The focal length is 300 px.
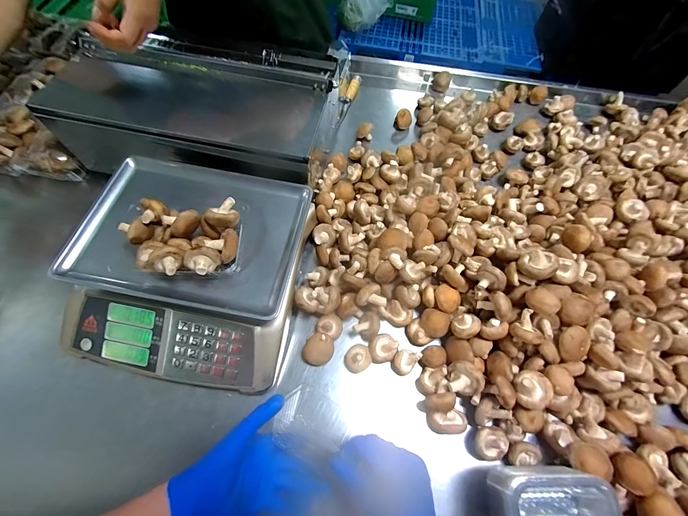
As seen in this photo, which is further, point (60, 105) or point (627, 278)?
point (60, 105)

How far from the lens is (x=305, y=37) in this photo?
85.8 cm

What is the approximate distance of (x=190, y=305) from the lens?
17.91 inches

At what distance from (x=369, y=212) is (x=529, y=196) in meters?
0.375

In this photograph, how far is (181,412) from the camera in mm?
471

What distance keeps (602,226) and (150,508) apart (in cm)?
83.1

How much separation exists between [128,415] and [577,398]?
27.40 inches

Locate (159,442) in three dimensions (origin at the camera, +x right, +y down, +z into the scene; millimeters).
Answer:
(-289, 288, 469)

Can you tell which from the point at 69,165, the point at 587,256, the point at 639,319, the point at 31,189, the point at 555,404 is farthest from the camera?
the point at 31,189

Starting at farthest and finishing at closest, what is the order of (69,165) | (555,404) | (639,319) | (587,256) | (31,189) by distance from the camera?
(31,189) > (69,165) > (587,256) > (639,319) > (555,404)

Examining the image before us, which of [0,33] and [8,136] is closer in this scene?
[0,33]

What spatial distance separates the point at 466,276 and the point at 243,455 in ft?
1.424

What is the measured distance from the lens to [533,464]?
436 mm

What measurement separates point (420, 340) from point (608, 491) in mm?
282

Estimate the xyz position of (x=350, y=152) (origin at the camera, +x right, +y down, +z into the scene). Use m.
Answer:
(0.015, -0.251, 0.715)

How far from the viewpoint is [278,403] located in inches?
14.52

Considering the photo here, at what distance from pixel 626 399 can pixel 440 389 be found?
30.6 centimetres

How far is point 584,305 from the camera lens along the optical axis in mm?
456

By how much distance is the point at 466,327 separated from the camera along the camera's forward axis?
488 mm

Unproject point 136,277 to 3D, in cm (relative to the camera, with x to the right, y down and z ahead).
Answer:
(-32.6, 3.0, 47.0)

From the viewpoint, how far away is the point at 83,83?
63.0cm

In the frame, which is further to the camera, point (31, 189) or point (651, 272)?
point (31, 189)

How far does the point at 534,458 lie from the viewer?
43.9 centimetres
